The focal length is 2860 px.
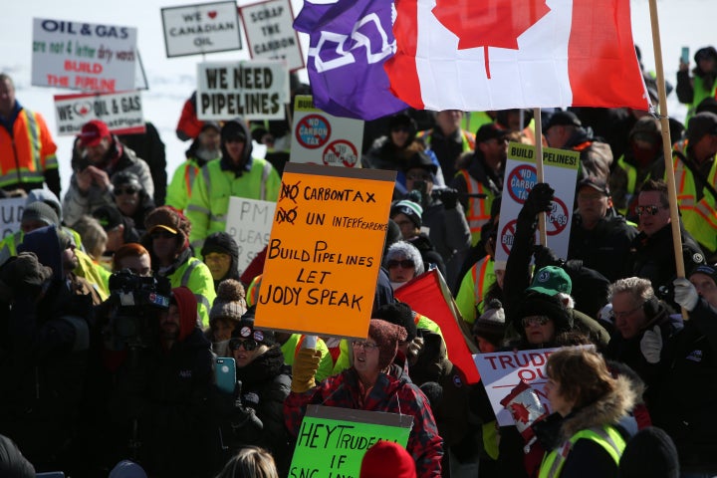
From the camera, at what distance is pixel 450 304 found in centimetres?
1828

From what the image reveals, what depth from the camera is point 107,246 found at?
81.3 ft

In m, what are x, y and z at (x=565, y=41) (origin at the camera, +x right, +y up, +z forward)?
(1.21, 1.16, 16.75)

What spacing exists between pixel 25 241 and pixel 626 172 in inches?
341

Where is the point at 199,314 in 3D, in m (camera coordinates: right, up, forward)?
(-1.08, -0.51, 19.47)

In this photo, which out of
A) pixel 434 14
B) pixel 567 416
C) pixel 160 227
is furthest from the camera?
pixel 160 227

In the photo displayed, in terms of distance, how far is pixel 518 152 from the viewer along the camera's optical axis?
19.9 m

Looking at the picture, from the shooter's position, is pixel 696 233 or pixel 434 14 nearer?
pixel 434 14

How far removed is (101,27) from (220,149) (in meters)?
3.59

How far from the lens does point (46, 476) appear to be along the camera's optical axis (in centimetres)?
1422

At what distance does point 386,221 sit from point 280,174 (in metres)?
16.2

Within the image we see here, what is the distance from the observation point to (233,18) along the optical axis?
33562mm

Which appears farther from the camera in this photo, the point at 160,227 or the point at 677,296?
the point at 160,227

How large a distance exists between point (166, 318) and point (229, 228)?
906cm

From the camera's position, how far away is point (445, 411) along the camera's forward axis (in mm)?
16437

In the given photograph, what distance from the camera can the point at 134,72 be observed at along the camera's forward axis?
33281 mm

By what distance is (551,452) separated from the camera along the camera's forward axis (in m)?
12.0

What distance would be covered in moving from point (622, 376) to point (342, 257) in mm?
3012

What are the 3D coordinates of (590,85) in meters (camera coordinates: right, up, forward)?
(1.34, 0.89, 16.53)

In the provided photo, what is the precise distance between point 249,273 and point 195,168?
6.86m

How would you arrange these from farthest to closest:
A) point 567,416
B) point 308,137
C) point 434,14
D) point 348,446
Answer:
point 308,137
point 434,14
point 348,446
point 567,416

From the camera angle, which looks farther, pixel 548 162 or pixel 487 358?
pixel 548 162

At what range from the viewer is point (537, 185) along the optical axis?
16.8 m
